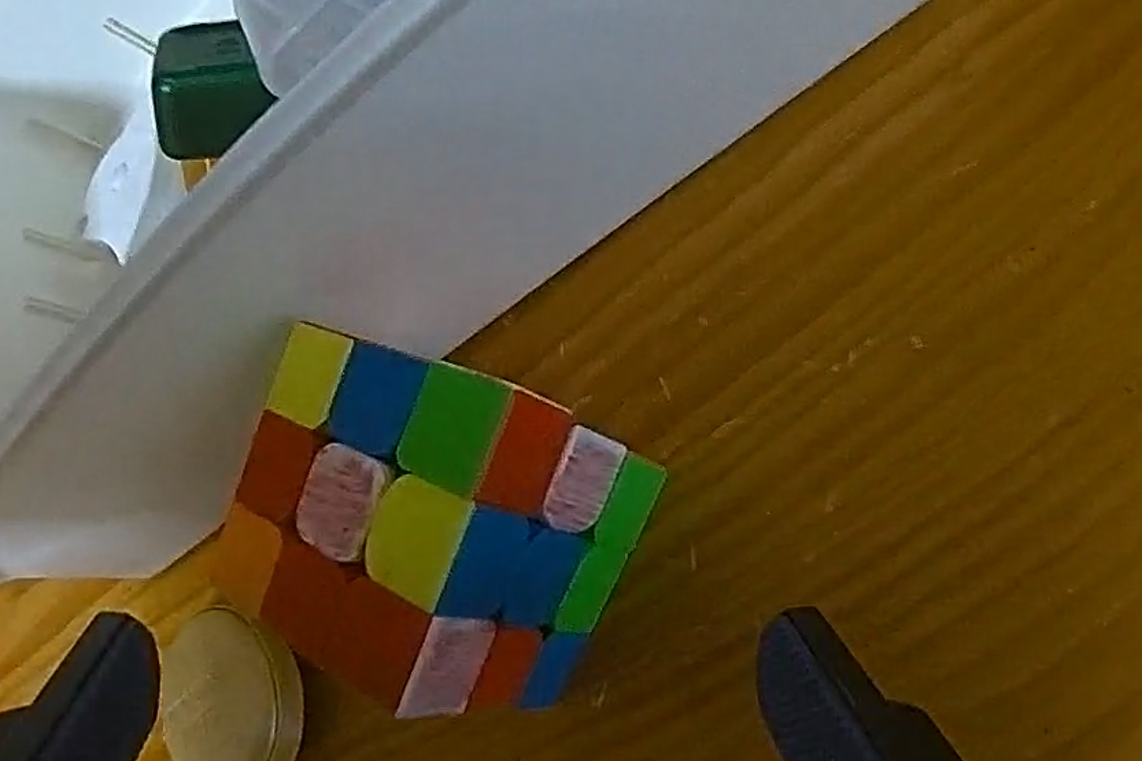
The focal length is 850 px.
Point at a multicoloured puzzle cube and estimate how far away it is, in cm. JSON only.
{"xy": [429, 524], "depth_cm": 12.5}
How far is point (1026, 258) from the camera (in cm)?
12.7
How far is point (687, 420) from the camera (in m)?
0.162
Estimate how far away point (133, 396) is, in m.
0.163
